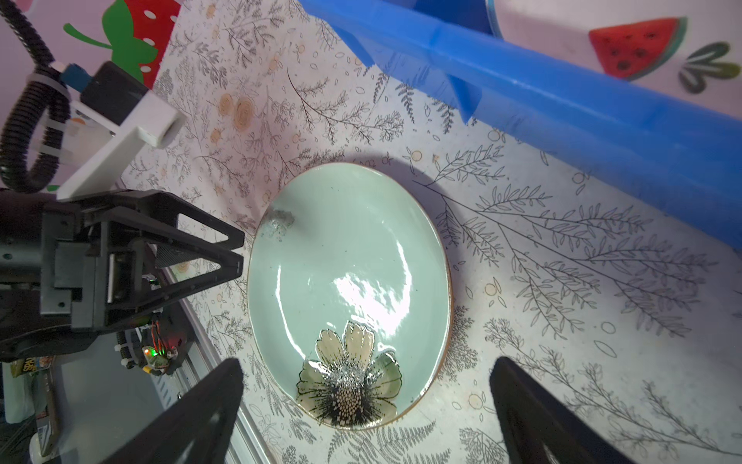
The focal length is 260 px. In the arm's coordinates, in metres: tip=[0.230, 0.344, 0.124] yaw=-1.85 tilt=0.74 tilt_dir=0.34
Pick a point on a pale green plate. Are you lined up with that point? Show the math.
Pale green plate: at (349, 271)
Spot straight below the gripper: (432, 317)
Offset right in the image: about -0.076 m
Offset up in the image: about 0.028 m
Image right, in the arm's axes = (cos(yaw), sin(yaw)) = (cos(-1.85), sin(-1.85)) = (-0.276, -0.961)
Image up, in the arm's axes = (-sin(yaw), cos(yaw)) = (0.961, -0.276)
Move = offset right * image right + offset up * image up = -0.076 * (-0.276, -0.961) + 0.028 * (0.961, -0.276) = (0.048, 0.065) m
Goal = tip + move = (0.230, 0.344) + (0.048, 0.065) = (0.278, 0.409) m
Length of the move = sqrt(0.048^2 + 0.065^2) = 0.081 m
Lined up (within 0.02 m)? 0.081 >= 0.02, so no
